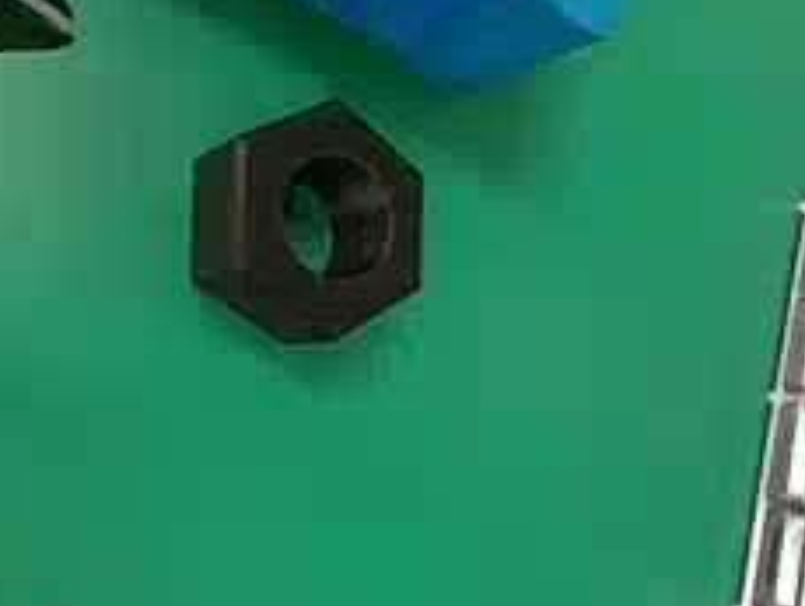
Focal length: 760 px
measured depth of the nut (cm) ... 28
the nut width, estimated (cm) ... 9
dist the nut near column 260, row 236 to the blue bin near column 467, row 12 (cm) ... 13
depth reading for the blue bin (cm) ... 32
